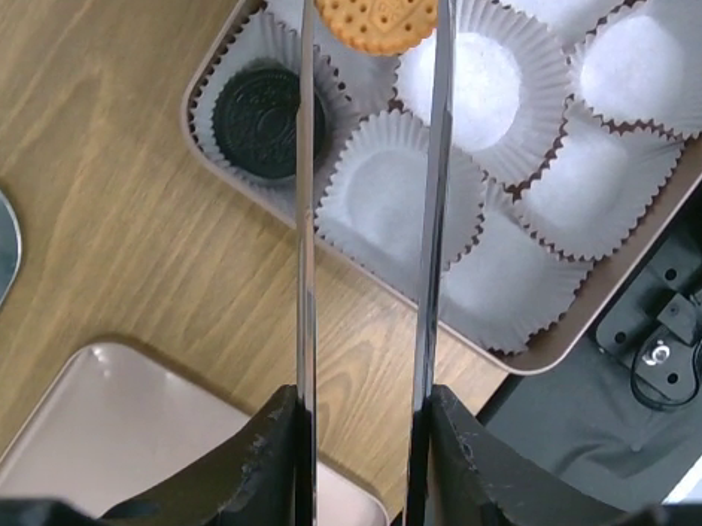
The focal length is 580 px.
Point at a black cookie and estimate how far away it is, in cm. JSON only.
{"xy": [258, 118], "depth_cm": 24.8}
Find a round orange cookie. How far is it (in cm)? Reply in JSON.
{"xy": [374, 5], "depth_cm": 19.1}
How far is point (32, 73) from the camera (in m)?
0.250
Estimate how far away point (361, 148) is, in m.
0.257
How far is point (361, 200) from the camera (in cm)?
27.4
